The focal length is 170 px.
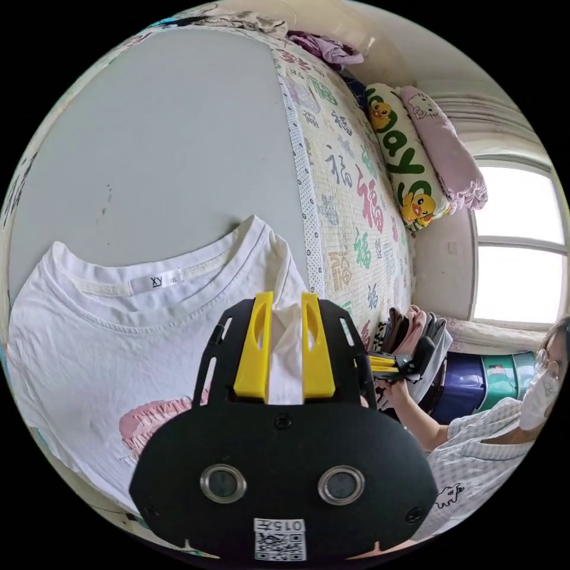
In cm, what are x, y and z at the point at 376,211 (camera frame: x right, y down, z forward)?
(33.9, -30.2, 53.8)

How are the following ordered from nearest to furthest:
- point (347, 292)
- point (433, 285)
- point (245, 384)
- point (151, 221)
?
point (245, 384) → point (151, 221) → point (347, 292) → point (433, 285)

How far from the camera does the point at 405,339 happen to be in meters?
0.487

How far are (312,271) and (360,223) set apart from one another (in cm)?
27.8

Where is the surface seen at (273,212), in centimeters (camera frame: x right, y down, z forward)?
(-2.0, -11.8, 23.7)

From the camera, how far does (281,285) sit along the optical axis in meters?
0.234

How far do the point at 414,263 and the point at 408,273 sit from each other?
28.9 cm

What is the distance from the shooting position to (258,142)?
0.683ft

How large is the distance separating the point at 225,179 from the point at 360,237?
1.274 feet

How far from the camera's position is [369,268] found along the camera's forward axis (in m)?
0.484

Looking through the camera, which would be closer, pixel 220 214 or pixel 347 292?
pixel 220 214

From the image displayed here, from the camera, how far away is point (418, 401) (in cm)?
47.9

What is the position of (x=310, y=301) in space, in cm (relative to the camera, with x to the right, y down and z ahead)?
(1.6, 0.7, 11.1)

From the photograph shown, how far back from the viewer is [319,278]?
12.55 inches

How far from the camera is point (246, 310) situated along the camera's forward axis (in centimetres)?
10.1

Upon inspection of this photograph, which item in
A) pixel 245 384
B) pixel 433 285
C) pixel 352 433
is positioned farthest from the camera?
pixel 433 285

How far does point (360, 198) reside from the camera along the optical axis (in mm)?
451

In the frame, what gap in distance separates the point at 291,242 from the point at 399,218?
1.022 metres

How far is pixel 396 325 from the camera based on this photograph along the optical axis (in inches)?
20.18

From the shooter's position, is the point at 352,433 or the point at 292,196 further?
the point at 292,196

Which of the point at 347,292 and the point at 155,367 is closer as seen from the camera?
the point at 155,367

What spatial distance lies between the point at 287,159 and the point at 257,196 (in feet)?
0.385

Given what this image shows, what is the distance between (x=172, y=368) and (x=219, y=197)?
213 millimetres
